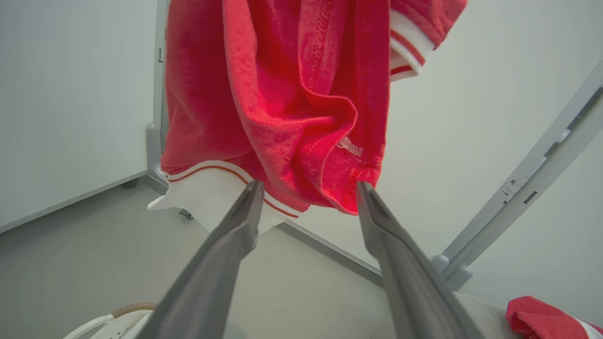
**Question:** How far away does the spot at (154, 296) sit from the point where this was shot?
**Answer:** Roughly 49.8cm.

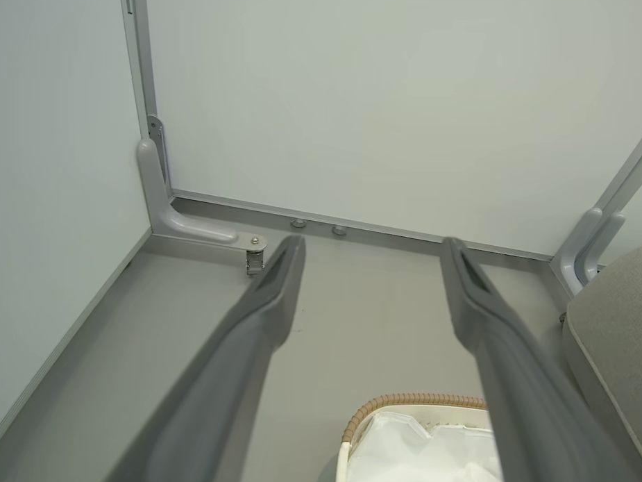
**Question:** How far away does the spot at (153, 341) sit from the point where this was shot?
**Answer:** Roughly 55.1cm.

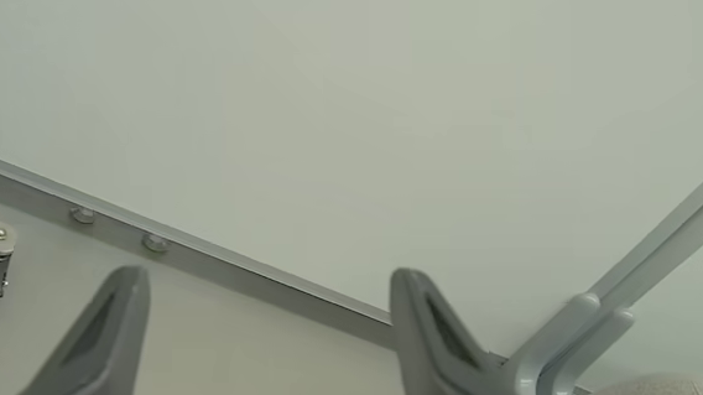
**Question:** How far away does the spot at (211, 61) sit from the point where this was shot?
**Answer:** Roughly 62.3cm.

